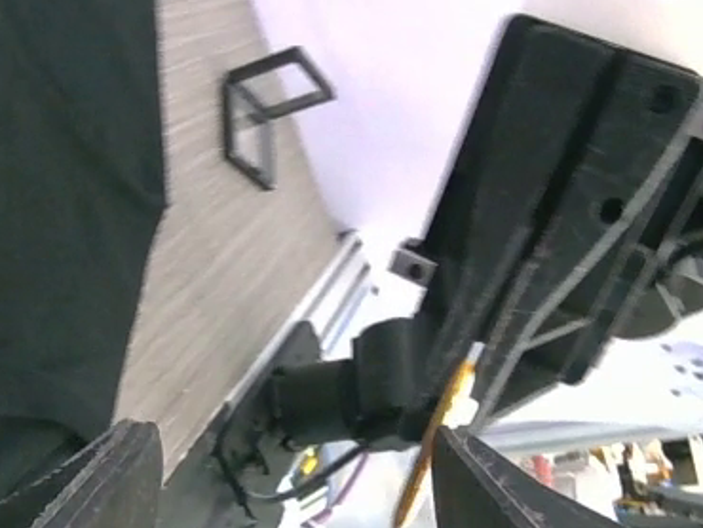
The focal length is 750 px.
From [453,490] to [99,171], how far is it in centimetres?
36.5

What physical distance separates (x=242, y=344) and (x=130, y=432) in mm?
439

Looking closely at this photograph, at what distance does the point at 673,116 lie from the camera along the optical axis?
0.689 ft

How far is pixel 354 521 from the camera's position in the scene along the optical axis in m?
0.671

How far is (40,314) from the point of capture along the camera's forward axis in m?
0.368

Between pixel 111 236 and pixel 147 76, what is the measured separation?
0.454 ft

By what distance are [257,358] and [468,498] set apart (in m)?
0.478

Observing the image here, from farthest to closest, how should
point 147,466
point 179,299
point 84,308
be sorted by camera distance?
point 179,299, point 84,308, point 147,466

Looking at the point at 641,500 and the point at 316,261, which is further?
the point at 641,500

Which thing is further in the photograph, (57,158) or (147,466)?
(57,158)

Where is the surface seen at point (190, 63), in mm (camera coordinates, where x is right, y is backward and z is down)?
(-126, -591, -155)

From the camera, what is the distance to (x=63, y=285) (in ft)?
1.277

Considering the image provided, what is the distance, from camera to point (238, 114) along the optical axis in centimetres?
63.6

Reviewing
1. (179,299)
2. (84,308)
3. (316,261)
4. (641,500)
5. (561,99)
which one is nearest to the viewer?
(561,99)

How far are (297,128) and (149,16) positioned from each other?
0.811 ft

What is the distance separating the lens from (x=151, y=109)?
50.6 centimetres

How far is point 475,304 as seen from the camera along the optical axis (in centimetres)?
20.0

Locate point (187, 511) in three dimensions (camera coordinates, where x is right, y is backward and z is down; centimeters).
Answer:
(-10.3, -44.8, 15.4)

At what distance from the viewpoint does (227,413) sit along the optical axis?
51.7 cm

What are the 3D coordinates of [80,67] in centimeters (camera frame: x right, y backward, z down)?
(-16.3, -45.1, -11.8)

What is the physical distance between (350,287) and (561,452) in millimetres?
335

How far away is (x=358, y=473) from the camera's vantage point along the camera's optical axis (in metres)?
0.691
